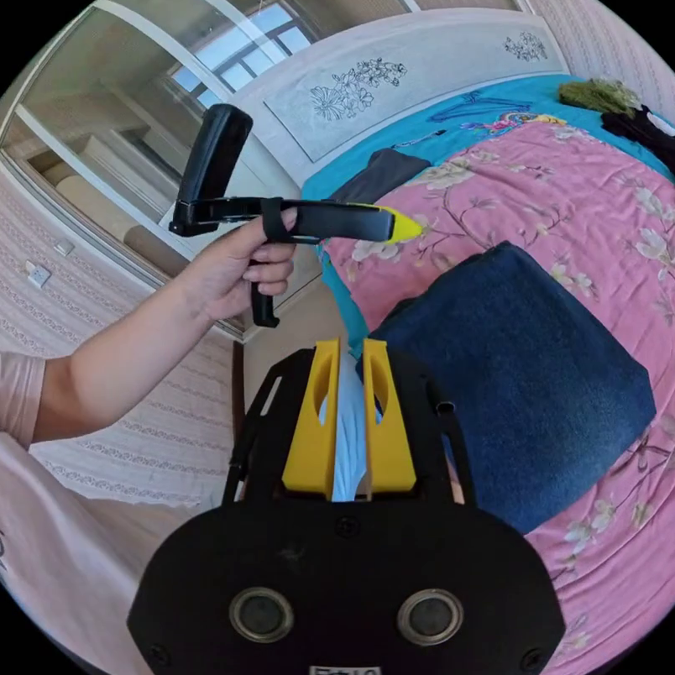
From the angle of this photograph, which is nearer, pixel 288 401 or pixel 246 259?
pixel 288 401

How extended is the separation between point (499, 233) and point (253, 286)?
344 mm

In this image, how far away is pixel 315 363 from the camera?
0.101m

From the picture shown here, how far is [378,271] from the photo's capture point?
1.253ft

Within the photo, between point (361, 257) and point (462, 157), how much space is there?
1.282 ft

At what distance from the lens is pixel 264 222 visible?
15.4 centimetres

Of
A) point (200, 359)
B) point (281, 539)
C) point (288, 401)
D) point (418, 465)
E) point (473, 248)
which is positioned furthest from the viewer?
point (200, 359)

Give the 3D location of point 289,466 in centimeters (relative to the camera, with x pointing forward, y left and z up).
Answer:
(6.3, 1.4, -3.8)

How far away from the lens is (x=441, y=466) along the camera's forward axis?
0.194 ft

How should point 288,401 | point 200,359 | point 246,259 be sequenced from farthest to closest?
point 200,359, point 246,259, point 288,401

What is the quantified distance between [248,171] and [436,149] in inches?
30.40

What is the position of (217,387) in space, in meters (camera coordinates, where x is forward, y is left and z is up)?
(1.163, 0.650, -0.266)

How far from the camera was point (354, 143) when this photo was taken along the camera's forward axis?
0.761m

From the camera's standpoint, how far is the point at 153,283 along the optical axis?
106.3cm

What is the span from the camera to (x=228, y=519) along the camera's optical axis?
4.4 centimetres

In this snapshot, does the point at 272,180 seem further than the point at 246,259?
Yes

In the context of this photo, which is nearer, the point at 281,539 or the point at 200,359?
the point at 281,539

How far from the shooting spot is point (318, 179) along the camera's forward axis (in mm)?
756

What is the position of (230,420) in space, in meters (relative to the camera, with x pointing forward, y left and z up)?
(1.131, 0.567, -0.433)

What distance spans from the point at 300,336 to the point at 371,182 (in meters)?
0.932

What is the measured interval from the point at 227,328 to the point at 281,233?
1470 millimetres

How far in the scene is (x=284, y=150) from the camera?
743 millimetres

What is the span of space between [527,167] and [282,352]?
1.326 meters
